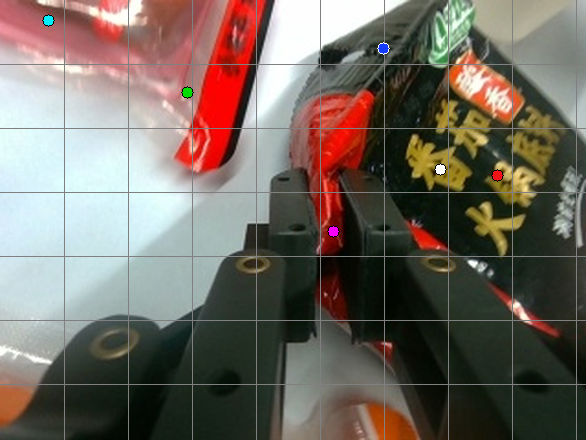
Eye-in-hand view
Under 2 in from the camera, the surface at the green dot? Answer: No
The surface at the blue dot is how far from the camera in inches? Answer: Around 4.7 in
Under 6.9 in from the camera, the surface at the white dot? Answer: Yes
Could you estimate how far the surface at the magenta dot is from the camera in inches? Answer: Around 3.5 in
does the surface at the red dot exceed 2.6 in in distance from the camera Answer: Yes
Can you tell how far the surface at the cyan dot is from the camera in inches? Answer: Around 4.0 in
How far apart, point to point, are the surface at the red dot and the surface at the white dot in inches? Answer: Around 1.0 in
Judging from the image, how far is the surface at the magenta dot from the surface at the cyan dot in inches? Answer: Around 3.6 in
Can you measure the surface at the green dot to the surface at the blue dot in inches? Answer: Around 2.4 in
